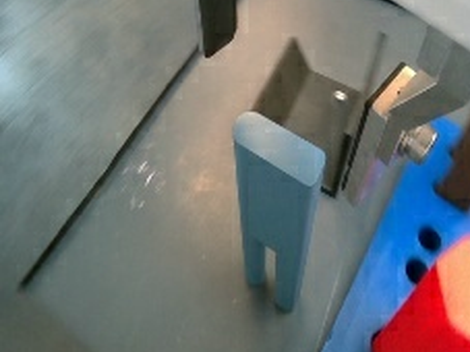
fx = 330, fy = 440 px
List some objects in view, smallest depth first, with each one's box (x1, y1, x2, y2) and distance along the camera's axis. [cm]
- blue-gray plastic block: [234, 112, 325, 311], 17.1 cm
- metal bracket: [253, 39, 358, 197], 38.7 cm

